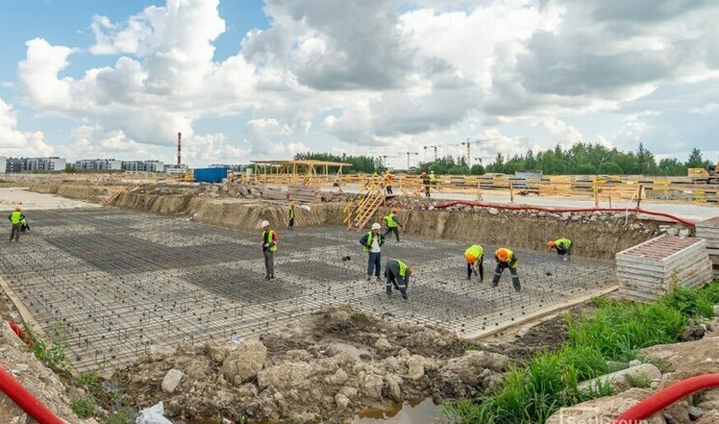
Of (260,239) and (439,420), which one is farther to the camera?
(260,239)

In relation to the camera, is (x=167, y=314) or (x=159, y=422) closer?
(x=159, y=422)

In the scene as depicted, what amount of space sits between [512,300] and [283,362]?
16.4 ft

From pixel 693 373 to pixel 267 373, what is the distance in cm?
390

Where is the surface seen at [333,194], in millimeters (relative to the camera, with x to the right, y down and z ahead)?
(-1309, -790, 23153)

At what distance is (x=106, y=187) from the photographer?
38.0m

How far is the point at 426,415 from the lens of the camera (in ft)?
16.4

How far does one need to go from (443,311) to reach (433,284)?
6.78 ft

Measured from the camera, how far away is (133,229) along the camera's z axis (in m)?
17.9

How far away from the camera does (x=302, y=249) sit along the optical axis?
14.2m

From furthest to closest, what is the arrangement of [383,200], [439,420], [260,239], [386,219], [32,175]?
[32,175], [383,200], [260,239], [386,219], [439,420]

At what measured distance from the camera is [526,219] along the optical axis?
16457 mm

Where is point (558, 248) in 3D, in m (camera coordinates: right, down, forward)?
(4.93, 0.94, 12.77)

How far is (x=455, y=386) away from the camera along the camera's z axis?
5.36 meters

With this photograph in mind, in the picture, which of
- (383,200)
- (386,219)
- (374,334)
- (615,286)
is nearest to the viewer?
(374,334)

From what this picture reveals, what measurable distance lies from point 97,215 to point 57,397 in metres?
21.8

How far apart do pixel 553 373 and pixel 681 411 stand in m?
1.05

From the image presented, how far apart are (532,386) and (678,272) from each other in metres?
4.99

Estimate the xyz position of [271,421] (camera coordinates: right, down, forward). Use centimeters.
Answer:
(-86, 204, 459)

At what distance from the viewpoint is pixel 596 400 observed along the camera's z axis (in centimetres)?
424

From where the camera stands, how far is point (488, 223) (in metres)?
17.1

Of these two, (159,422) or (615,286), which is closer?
(159,422)

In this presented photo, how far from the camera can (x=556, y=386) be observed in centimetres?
473
